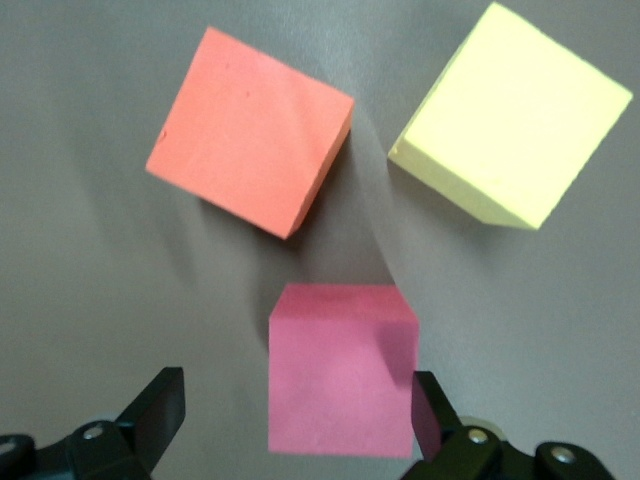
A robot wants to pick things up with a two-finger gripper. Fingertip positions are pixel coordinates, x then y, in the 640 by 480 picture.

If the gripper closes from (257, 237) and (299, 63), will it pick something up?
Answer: Yes

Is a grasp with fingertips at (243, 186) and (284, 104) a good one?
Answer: No

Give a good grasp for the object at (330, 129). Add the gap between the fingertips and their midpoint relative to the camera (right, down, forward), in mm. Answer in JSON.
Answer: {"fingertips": [[222, 214], [306, 74]], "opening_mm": 75, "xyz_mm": [-27, -45, 178]}

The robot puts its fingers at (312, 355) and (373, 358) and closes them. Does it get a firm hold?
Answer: No

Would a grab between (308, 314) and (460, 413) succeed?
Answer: No

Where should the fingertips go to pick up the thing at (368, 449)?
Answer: [[258, 355], [428, 359]]

